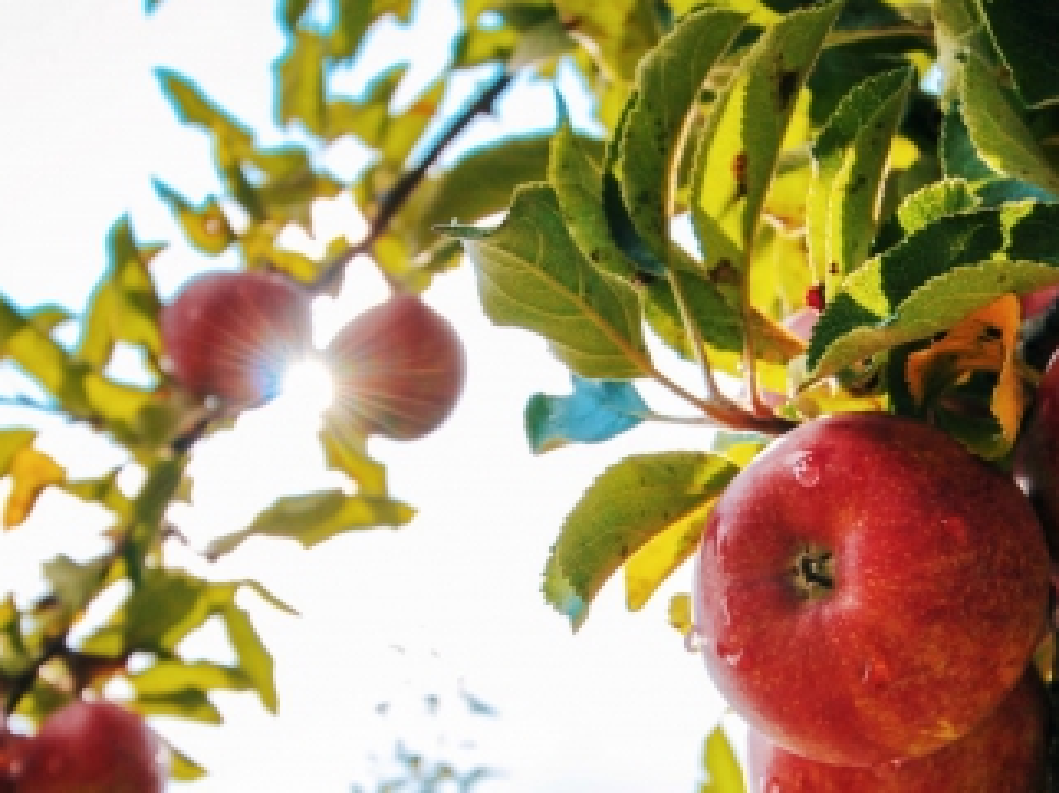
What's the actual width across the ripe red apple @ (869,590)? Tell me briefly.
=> Just about 7.4 cm.
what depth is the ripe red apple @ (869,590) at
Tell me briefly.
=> Somewhere near 48.3 cm.
